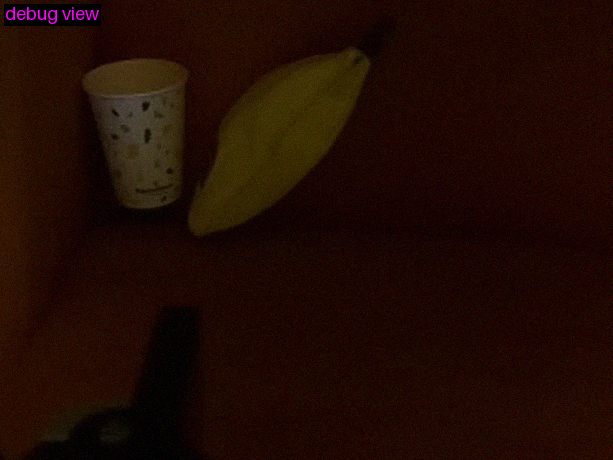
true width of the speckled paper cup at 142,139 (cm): 7.1
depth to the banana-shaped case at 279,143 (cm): 77.1
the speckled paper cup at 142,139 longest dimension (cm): 13.0
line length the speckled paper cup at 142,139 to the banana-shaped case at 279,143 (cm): 11.5
